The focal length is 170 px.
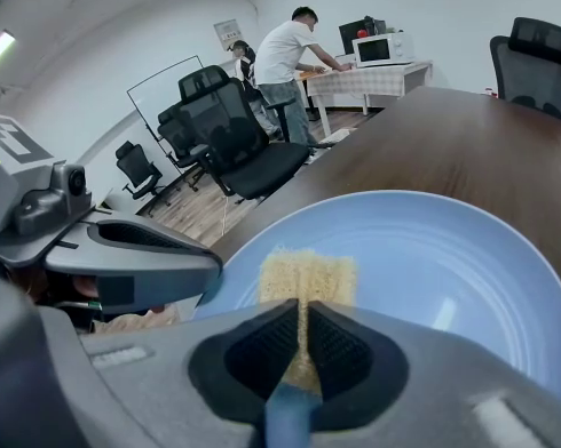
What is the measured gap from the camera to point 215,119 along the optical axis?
105.8cm

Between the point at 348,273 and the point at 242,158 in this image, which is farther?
the point at 242,158

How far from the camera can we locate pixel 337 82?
1290 mm

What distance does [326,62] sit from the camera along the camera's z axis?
42.81 inches

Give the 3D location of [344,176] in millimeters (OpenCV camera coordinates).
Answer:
(81, -61, 207)

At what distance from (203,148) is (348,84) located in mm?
1390

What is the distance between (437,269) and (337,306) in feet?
0.27

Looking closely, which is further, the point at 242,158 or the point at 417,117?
the point at 242,158

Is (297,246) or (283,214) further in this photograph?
(283,214)

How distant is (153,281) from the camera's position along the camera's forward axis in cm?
8.8

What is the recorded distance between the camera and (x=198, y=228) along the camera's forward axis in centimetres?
180.4

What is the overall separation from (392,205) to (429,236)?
0.04 metres

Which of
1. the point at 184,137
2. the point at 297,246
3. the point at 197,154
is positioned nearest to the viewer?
the point at 297,246

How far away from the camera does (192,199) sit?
231.3 centimetres

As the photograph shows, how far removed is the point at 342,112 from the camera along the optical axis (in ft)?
8.41

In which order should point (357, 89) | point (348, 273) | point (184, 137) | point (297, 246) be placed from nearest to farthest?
point (348, 273) < point (297, 246) < point (357, 89) < point (184, 137)

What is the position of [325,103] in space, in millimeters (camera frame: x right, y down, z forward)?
(816, -2292, 2796)

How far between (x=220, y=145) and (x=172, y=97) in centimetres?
212.8

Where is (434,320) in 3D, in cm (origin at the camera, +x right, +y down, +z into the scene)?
(9.9, 6.6, 8.2)

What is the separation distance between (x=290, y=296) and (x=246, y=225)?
0.12m

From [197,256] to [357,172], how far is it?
199mm

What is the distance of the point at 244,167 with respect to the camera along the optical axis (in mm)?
1149

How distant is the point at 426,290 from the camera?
0.09 meters
